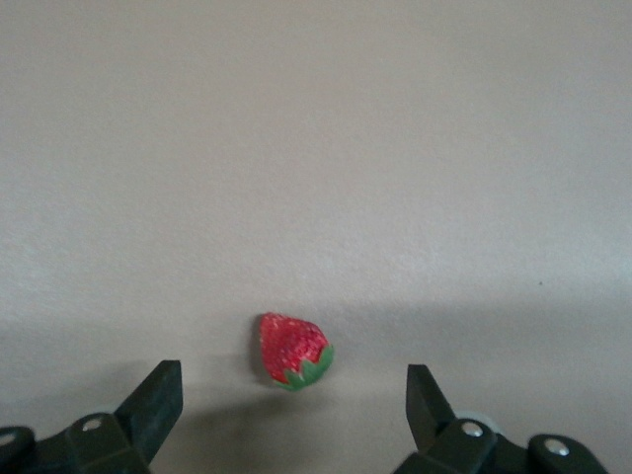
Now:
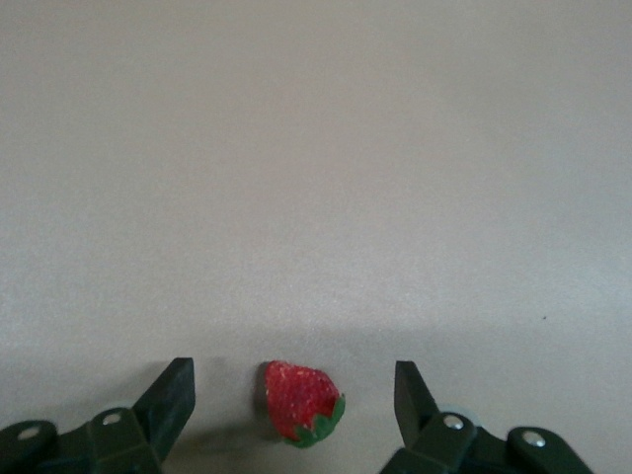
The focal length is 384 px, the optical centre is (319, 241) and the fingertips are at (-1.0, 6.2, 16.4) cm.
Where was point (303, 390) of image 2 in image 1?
[293, 339]
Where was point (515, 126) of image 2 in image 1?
[523, 90]
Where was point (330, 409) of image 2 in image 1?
[317, 356]
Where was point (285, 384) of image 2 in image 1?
[277, 333]
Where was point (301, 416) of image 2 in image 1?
[290, 361]
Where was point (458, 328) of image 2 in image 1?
[451, 290]
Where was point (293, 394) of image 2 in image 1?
[284, 342]
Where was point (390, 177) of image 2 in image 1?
[390, 141]
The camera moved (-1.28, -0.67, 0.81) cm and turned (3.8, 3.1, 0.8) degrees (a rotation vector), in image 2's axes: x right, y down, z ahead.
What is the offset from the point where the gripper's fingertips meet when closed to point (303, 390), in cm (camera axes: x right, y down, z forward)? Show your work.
In image 1: (293, 339)
Lens distortion: small
Without the rotation = (293, 339) rotated by (-3.8, -3.1, -0.8) degrees = (273, 368)
Disparity in x = 273 - 303 = -30 px
Pixels from centre = 273 - 319 = -46 px
Depth = (focal length * move right - pixels from centre * move ahead) / disparity = (384 * (-1.28) - (-46) * 0.81) / (-30) = (-491.52 - (-37.26)) / (-30) = -454.26 / (-30) = 15.1 cm
Right of the camera = (x - centre x) * depth / focal length = (303 - 319) * 15.1 / 384 = -0.6 cm
Down from the camera = (y - centre y) * depth / focal length = (390 - 241) * 15.1 / 384 = 5.9 cm
From the fingertips = (right, down, depth) - fingertips = (-0.6, 5.9, 15.1) - (-1.0, 6.2, 16.4) = (0.4, -0.3, -1.3) cm
Would the fingertips close on that exact spot? yes
